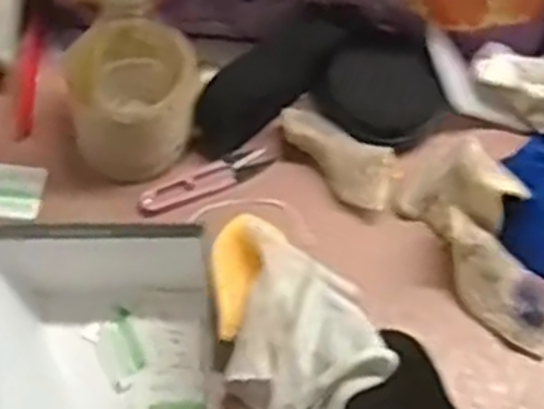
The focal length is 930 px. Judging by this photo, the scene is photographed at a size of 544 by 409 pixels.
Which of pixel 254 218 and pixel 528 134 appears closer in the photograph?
pixel 254 218

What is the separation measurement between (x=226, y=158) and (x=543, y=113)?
0.767 feet

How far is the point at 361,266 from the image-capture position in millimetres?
653

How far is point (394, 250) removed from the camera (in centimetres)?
66.0

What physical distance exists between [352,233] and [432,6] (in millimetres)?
180

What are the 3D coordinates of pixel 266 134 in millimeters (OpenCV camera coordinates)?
(-4, -52, 694)

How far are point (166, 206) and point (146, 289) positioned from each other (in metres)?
0.07

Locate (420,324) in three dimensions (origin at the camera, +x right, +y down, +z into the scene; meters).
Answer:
(0.099, 0.080, 0.633)

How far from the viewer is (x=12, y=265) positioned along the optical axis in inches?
23.00

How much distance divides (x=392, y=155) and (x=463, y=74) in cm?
8.4

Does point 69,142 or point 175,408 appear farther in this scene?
point 69,142

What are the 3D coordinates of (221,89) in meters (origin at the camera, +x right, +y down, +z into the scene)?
(-0.036, -0.082, 0.657)

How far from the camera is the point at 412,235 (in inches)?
26.15

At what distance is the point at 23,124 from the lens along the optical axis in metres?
0.67

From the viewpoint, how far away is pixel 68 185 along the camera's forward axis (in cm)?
67.4

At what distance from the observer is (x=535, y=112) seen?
2.284 feet

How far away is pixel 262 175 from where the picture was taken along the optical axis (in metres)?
0.69

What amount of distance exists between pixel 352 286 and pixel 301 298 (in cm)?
4.2

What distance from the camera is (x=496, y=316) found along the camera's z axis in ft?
2.05

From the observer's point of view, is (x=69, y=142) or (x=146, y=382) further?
(x=69, y=142)

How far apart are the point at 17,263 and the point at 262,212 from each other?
180 millimetres
